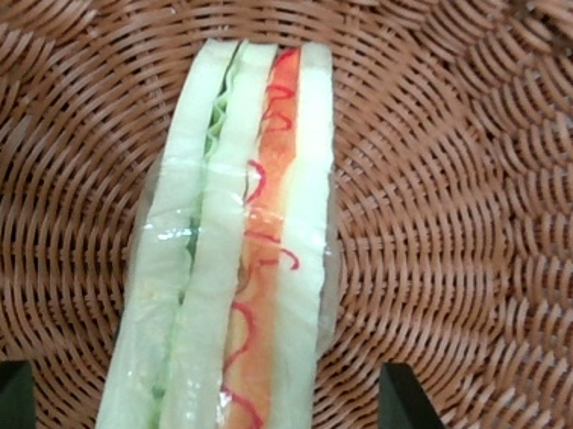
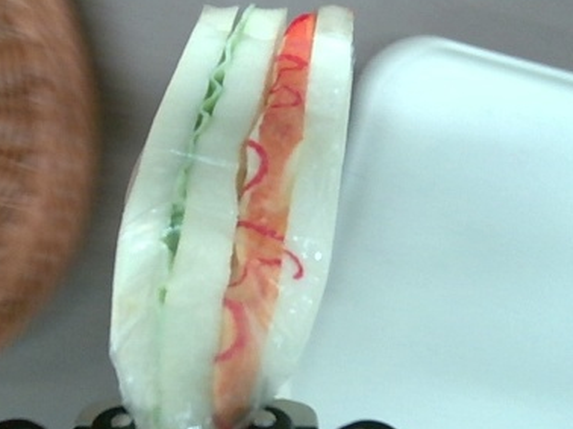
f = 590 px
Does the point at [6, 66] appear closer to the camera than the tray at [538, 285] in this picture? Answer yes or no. Yes
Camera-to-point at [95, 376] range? 13.7 in
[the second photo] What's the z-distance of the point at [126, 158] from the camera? 12.0 in
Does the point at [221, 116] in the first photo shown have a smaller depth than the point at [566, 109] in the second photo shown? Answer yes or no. Yes
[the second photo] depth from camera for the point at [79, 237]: 12.5 in
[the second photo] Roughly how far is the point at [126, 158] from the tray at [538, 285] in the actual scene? 9.3 in
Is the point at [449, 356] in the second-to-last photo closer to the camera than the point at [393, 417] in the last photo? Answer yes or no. Yes
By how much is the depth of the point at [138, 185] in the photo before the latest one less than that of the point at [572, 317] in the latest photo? 4.4 in
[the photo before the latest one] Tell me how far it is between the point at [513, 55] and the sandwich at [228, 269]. 5.1 in
